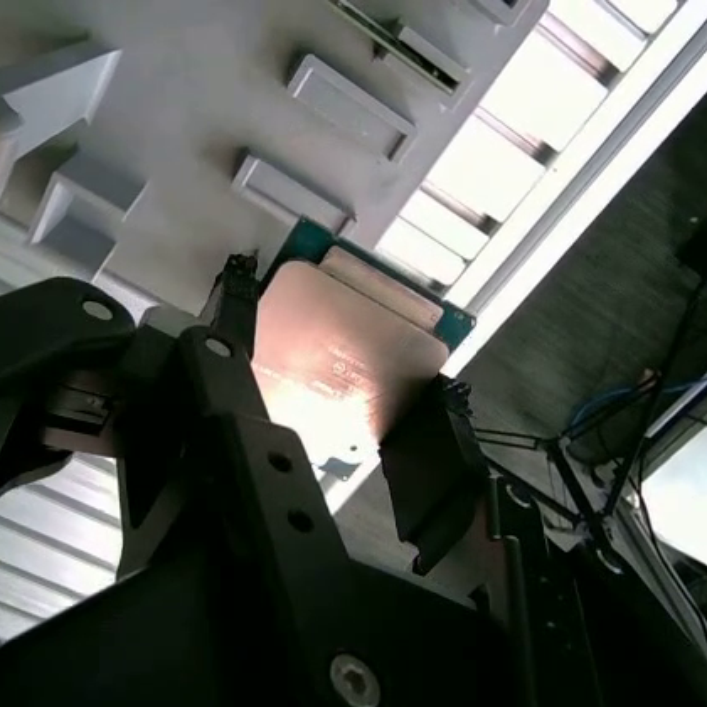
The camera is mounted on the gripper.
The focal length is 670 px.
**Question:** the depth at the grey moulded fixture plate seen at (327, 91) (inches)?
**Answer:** 10.9 in

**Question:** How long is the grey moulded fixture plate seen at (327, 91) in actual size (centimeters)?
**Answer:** 5.6 cm

